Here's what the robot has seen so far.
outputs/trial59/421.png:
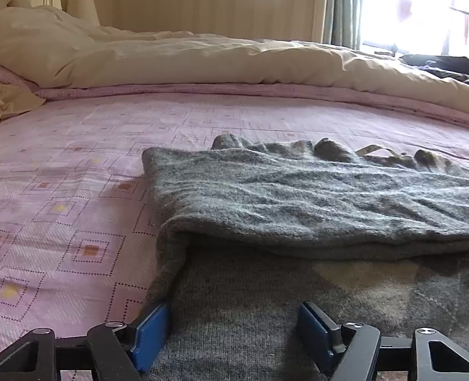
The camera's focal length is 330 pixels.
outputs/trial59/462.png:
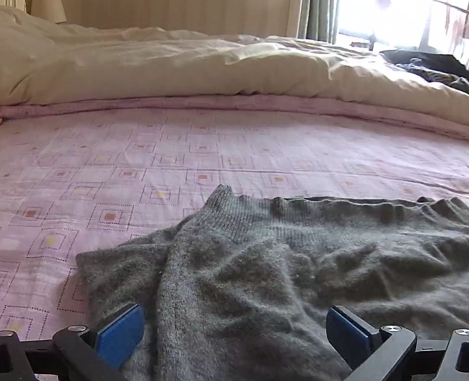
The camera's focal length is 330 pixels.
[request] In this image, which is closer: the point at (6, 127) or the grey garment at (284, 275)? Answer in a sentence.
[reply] Of the point at (6, 127) and the grey garment at (284, 275), the one in front from the camera's view is the grey garment at (284, 275).
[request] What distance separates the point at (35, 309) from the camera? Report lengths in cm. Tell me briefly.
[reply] The point at (35, 309) is at a depth of 17.1 cm.
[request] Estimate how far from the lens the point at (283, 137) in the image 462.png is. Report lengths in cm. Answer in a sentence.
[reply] The z-distance from the camera to the point at (283, 137) in the image 462.png is 47.1 cm.
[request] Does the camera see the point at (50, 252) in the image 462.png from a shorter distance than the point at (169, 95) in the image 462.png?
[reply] Yes
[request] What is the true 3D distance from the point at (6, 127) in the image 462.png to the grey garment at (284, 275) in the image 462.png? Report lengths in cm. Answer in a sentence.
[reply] The vector from the point at (6, 127) in the image 462.png to the grey garment at (284, 275) in the image 462.png has a length of 55.9 cm.
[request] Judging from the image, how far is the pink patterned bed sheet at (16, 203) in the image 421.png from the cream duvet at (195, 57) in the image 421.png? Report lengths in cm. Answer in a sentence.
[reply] The 3D distance between the pink patterned bed sheet at (16, 203) in the image 421.png and the cream duvet at (195, 57) in the image 421.png comes to 49.2 cm.
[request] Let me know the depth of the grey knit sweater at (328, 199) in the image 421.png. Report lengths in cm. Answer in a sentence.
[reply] Along the camera's viewing axis, the grey knit sweater at (328, 199) in the image 421.png is 20.6 cm out.
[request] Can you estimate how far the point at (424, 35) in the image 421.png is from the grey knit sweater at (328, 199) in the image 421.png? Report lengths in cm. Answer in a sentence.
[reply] The estimated distance from the point at (424, 35) in the image 421.png to the grey knit sweater at (328, 199) in the image 421.png is 265.2 cm.
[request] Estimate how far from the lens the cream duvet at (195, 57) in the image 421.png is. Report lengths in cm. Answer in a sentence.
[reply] The distance between the camera and the cream duvet at (195, 57) in the image 421.png comes out to 62.3 cm.
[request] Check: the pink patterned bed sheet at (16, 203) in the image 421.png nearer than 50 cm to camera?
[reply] Yes
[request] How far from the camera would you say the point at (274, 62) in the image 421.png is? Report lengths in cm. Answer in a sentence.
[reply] The distance from the camera to the point at (274, 62) in the image 421.png is 63.7 cm.
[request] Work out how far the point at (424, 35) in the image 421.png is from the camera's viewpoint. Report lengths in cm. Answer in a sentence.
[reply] From the lens, the point at (424, 35) in the image 421.png is about 207.6 cm away.
